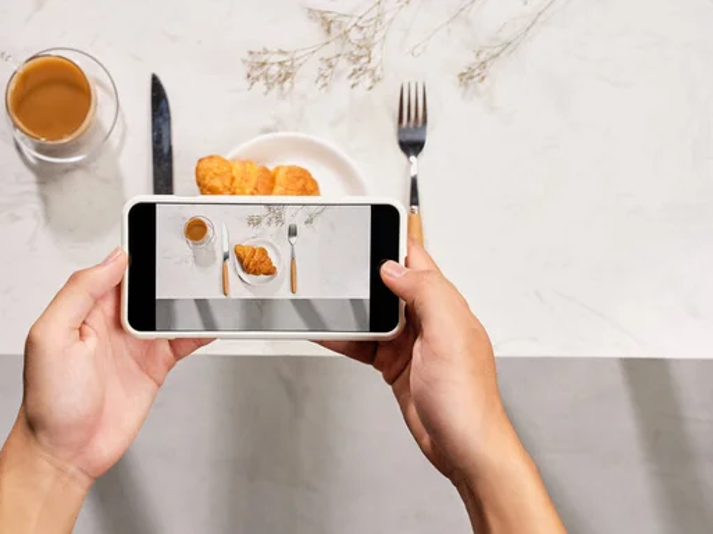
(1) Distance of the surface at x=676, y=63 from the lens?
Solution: 87.5 cm
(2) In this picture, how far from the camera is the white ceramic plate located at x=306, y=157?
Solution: 85.1 cm
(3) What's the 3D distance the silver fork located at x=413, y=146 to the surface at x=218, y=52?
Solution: 20.0 cm
